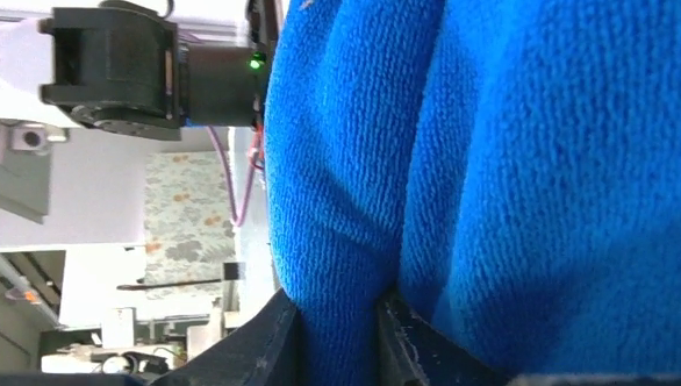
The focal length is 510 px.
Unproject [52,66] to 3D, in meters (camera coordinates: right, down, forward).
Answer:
(-0.191, -0.083, 0.338)

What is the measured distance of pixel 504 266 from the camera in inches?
3.30

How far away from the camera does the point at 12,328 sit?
390.6 centimetres

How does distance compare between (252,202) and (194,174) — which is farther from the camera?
(194,174)

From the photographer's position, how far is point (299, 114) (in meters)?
0.119

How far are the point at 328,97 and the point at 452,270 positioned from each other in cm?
4.6

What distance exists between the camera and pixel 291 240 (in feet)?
0.380

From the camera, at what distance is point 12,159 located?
84.6 cm

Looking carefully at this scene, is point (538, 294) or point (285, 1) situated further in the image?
point (285, 1)

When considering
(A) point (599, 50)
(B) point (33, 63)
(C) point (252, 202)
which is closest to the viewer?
(A) point (599, 50)

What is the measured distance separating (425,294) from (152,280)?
2.130 meters

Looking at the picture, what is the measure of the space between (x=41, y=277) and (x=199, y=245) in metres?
2.471

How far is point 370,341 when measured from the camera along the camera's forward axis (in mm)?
115

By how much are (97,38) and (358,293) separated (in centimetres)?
31.2

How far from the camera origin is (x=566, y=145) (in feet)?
0.237

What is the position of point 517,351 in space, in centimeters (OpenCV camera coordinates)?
(3.1, 2.8, 8.7)

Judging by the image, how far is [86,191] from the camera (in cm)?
227.7

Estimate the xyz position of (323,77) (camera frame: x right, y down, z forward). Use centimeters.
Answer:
(-0.4, -2.6, 11.4)

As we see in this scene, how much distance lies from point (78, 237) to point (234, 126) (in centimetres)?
209.4

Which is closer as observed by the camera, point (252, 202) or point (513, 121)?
point (513, 121)

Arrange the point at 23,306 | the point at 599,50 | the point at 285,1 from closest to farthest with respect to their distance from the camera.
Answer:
1. the point at 599,50
2. the point at 285,1
3. the point at 23,306

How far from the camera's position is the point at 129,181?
2305mm

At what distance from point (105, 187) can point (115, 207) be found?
113mm
